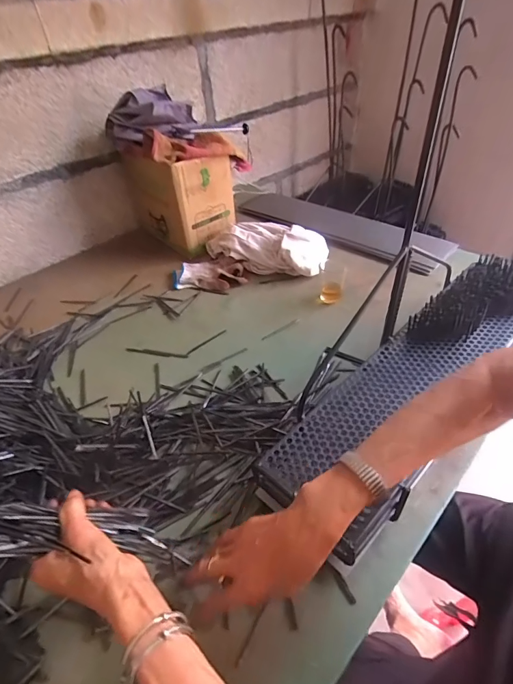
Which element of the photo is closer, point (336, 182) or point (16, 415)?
point (16, 415)

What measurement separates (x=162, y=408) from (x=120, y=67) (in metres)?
0.873

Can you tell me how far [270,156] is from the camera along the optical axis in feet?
4.717

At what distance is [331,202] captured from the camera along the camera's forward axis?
175.5 centimetres

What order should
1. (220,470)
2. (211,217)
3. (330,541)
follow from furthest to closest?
1. (211,217)
2. (220,470)
3. (330,541)

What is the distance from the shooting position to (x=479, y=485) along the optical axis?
116.2 centimetres

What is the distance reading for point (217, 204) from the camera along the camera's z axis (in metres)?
0.995

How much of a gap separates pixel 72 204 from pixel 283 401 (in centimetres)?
78.5

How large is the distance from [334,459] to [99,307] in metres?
0.658

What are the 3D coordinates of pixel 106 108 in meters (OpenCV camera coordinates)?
(-0.382, -0.594, 0.979)

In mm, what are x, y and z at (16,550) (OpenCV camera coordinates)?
(-215, 187, 344)

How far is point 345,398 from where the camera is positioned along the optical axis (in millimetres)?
529

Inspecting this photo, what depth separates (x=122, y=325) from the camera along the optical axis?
80.4cm

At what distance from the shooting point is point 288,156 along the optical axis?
1502 mm

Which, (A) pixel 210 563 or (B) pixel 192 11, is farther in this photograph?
(B) pixel 192 11

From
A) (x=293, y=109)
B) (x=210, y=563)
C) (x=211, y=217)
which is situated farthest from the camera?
(x=293, y=109)

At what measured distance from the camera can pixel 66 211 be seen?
3.293 ft

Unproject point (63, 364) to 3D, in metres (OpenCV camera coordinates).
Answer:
(-0.371, 0.043, 0.738)

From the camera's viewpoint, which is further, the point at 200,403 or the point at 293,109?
the point at 293,109

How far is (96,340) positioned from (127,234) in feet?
1.452

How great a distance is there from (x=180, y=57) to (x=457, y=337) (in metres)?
1.000

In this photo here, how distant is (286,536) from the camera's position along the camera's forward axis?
1.147 ft

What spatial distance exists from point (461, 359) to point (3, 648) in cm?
66.5
